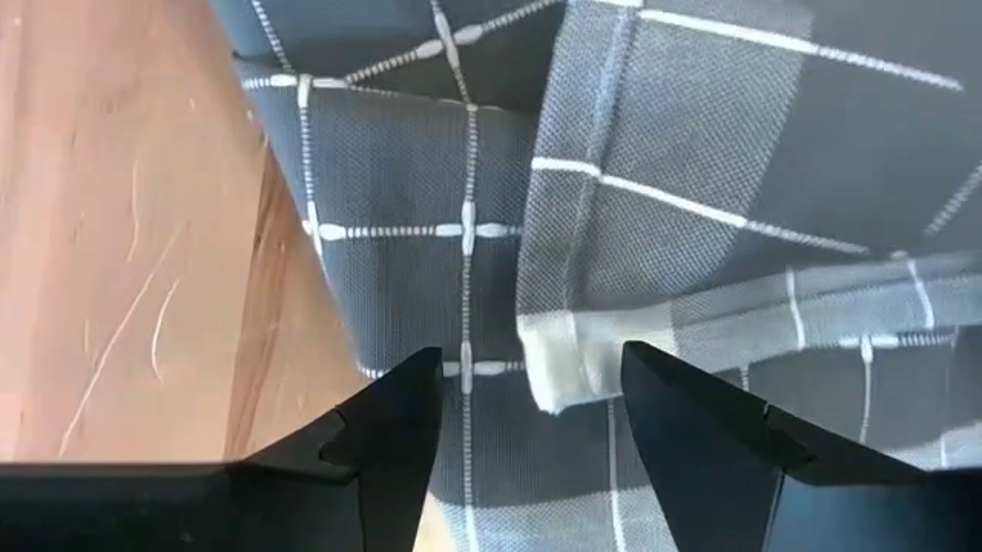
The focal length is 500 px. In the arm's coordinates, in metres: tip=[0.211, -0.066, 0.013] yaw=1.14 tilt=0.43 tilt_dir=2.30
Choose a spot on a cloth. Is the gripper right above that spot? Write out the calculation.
Cloth: at (672, 174)
Spot straight below the gripper: (537, 367)
Offset right in the image ≈ 0.030 m
Offset up in the image ≈ 0.043 m
Image right, in the arm's axes = (cos(yaw), sin(yaw)) = (cos(1.14), sin(1.14)) = (0.418, 0.909)
Image up, in the arm's axes = (-sin(yaw), cos(yaw)) = (-0.909, 0.418)
Move = offset right × image right + offset up × image up = 0.030 × (0.418, 0.909) + 0.043 × (-0.909, 0.418) = (-0.027, 0.045) m
New position = tip + move = (0.211, -0.066) + (-0.027, 0.045) = (0.184, -0.021) m
Length of the move = √((-0.027)² + 0.045²) = 0.052 m
Lined up (within 0.02 m)? 0.052 ≥ 0.02, so no
